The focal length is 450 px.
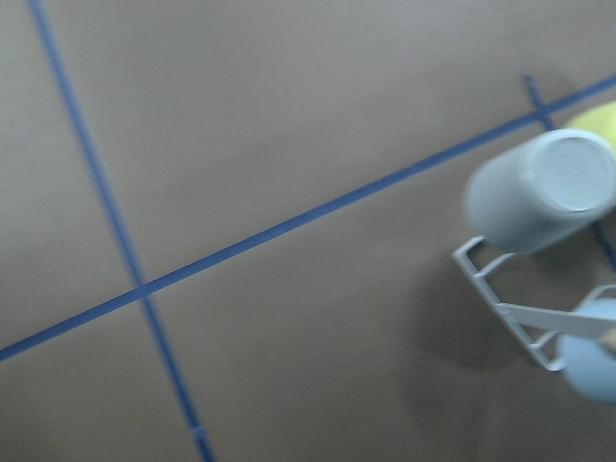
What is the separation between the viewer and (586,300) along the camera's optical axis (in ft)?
1.332

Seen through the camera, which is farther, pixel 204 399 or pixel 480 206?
pixel 204 399

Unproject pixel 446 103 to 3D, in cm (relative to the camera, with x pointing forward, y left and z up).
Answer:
(42.7, -13.1, 12.0)

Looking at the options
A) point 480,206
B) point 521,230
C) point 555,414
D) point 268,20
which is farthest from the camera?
point 268,20

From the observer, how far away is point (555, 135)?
27.0 centimetres

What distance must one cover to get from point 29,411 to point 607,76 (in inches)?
24.33

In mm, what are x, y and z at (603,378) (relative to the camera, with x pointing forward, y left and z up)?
(268, -176, -88)

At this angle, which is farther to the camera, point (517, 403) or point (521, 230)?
point (517, 403)

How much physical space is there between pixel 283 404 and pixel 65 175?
0.957 ft

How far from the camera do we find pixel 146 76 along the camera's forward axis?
0.435 meters

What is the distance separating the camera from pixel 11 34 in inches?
17.35

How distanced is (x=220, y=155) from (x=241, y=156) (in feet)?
0.063

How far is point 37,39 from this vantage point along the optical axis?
440 millimetres

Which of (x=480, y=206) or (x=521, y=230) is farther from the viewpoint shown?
(x=480, y=206)

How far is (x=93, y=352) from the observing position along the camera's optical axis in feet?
1.344

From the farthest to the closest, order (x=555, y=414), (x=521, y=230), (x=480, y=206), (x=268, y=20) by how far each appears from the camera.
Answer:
(x=268, y=20) → (x=555, y=414) → (x=480, y=206) → (x=521, y=230)

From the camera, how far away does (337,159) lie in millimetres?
424

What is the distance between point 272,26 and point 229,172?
5.79 inches

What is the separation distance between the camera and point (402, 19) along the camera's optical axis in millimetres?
436

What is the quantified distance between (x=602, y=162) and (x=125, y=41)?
0.415 metres

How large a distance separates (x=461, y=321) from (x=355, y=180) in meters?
0.159

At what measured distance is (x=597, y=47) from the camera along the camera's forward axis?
16.96 inches

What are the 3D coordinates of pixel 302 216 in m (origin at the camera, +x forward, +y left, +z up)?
(0.419, 0.005, 0.013)
